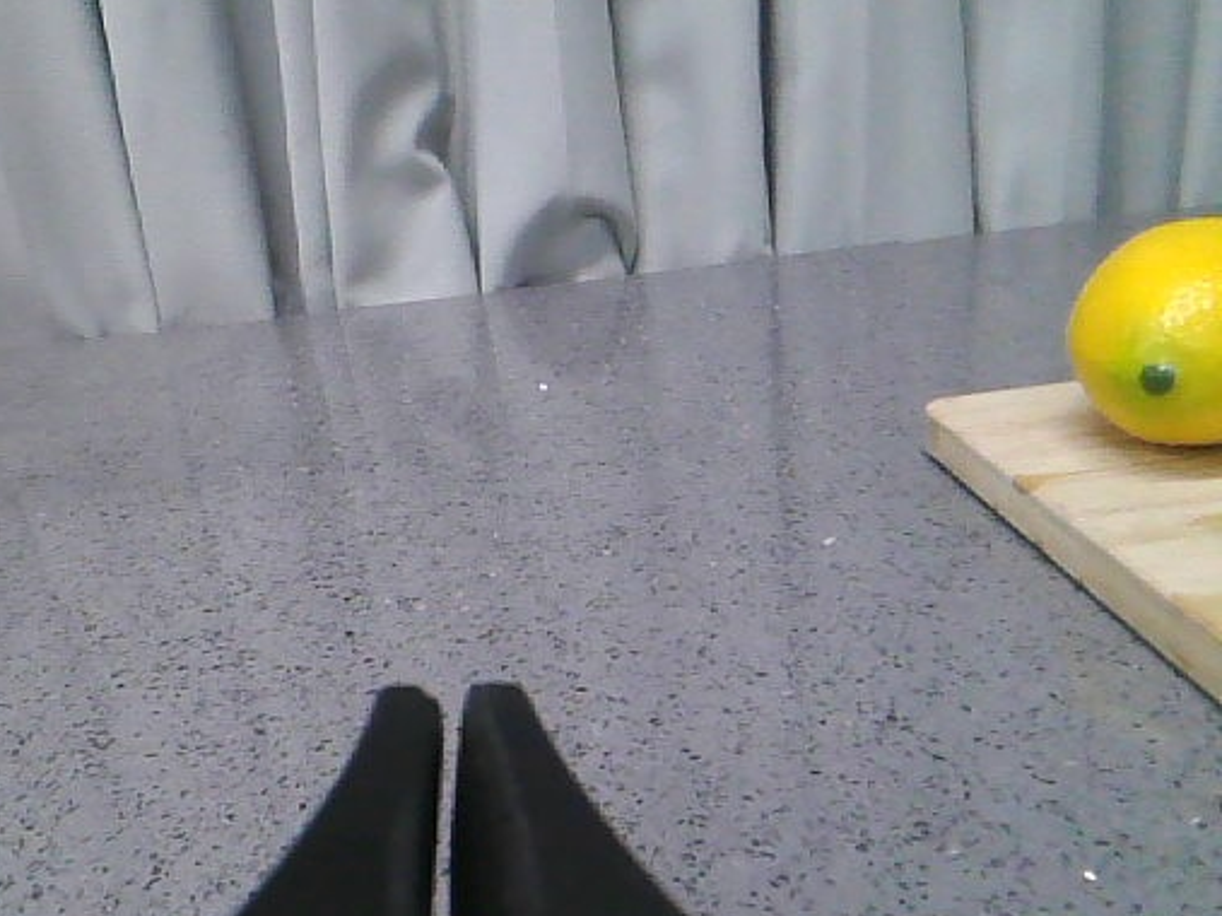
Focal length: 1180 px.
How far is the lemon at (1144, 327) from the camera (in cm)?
34.8
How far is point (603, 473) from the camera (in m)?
0.437
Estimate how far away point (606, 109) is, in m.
0.693
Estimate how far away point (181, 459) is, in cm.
51.0
